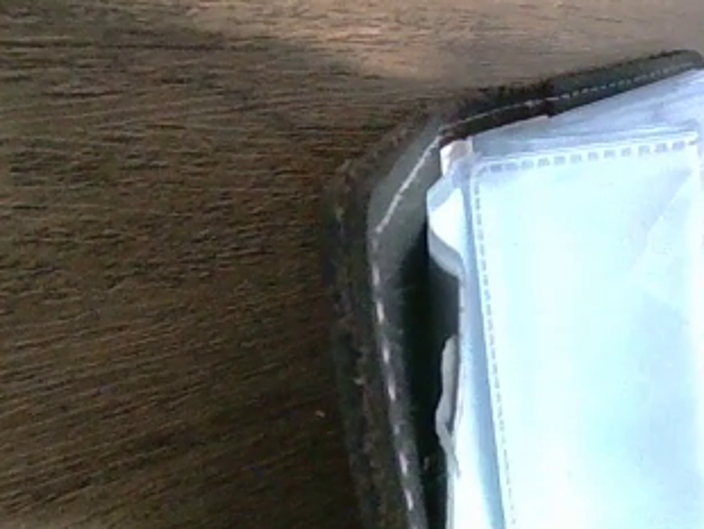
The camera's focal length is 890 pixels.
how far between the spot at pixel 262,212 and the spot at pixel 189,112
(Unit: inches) 0.6 in
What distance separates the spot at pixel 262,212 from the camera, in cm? 11.0 cm
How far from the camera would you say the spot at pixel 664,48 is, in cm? 17.7 cm
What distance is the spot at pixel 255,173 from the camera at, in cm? 10.9 cm
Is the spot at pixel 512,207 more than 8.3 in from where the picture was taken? nope
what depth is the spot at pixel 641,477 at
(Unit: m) 0.118 m
